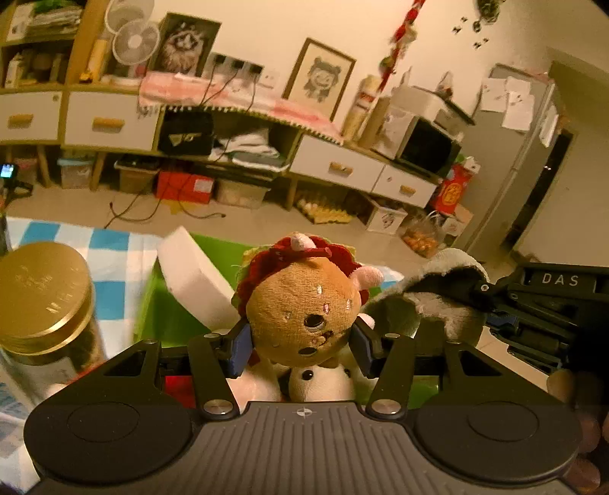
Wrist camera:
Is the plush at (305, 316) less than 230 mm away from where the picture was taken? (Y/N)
Y
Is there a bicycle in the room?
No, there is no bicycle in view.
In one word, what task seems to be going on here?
Sorting
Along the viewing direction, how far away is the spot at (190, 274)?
It's roughly 189 mm from the lens.
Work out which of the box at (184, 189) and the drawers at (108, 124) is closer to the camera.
The drawers are nearer the lens.
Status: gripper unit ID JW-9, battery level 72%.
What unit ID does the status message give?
The unit ID is JW-9.
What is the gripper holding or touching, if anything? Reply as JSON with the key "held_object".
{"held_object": "orange-brown plush toy with a red frill"}
